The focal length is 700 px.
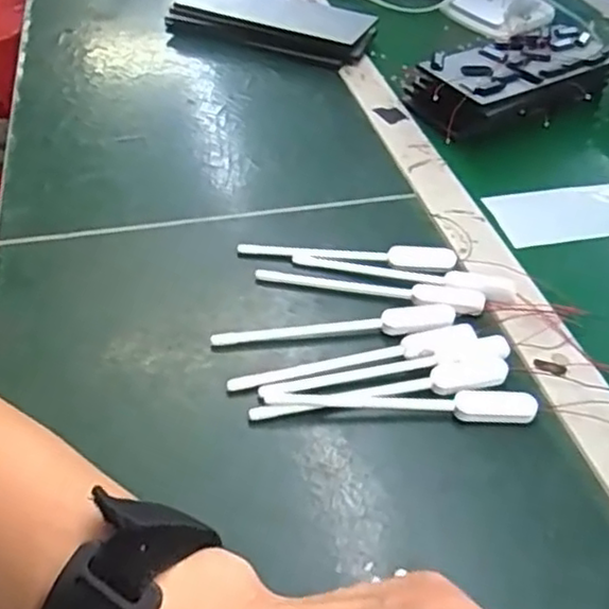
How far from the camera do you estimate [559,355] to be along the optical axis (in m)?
0.417

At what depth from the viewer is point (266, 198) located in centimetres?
51.6

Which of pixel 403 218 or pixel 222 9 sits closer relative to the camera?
pixel 403 218

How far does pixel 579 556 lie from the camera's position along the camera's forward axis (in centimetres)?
33.6

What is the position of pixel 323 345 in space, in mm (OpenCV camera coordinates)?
(11, 22, 415)

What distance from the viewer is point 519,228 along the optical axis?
559 millimetres

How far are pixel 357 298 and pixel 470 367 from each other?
0.085 metres

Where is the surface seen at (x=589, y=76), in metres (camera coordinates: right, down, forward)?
(0.268, -0.213, 0.619)

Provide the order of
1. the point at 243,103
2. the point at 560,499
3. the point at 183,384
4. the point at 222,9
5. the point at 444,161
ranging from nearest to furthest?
the point at 560,499
the point at 183,384
the point at 444,161
the point at 243,103
the point at 222,9

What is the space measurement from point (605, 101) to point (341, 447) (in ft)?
1.606

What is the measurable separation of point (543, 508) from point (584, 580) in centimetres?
3.5

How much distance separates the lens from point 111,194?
0.512 meters

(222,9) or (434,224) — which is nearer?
(434,224)

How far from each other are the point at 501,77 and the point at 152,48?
1.169 feet

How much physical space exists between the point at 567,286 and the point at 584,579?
0.195m

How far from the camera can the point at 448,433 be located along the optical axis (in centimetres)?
38.4

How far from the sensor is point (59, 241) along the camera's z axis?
475 millimetres

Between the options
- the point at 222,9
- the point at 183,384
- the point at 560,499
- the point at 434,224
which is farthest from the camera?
the point at 222,9

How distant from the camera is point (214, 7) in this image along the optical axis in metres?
0.690

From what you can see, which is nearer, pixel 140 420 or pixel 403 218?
pixel 140 420

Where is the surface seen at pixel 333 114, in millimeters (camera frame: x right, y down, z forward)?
(26, -172, 611)

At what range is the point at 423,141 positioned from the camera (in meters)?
0.573

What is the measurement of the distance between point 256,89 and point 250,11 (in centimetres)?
11.3
